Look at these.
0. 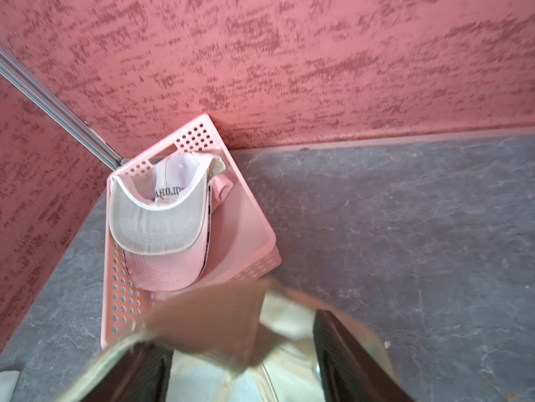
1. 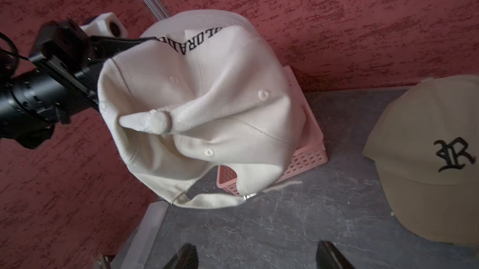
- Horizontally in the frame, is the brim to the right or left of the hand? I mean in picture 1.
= right
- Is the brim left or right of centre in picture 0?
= left
